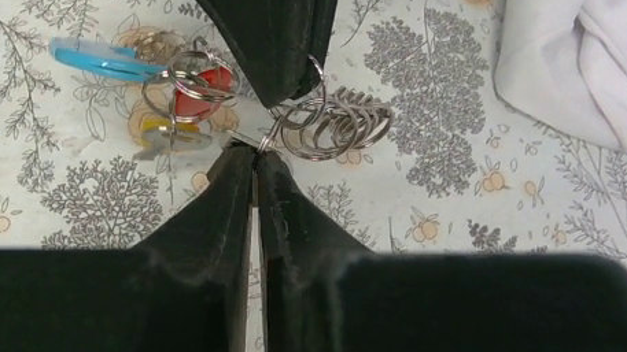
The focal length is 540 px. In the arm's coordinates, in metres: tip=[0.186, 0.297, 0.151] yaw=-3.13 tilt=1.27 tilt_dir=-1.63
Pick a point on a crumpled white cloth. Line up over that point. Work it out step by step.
Crumpled white cloth: at (602, 25)
Going straight down, the gripper lands at: (196, 236)
Offset right in the picture ≈ 0.269 m
Offset up in the picture ≈ 0.147 m
Picture right, in the arm's axes = (cos(yaw), sin(yaw)) = (cos(-3.13), sin(-3.13)) = (-1.000, -0.012)
Picture up, in the arm's axes = (-sin(yaw), cos(yaw)) = (0.012, -1.000)
Move = offset right × picture right + offset up × picture up = 0.269 × (-1.000, -0.012) + 0.147 × (0.012, -1.000) = (-0.267, -0.150) m
Goal = tip + move = (0.186, 0.297) + (-0.267, -0.150) = (-0.081, 0.147) m
Distance to move = √((-0.267)² + (-0.150)²) = 0.306 m
Already lined up (within 0.02 m)? 0.306 ≥ 0.02, so no
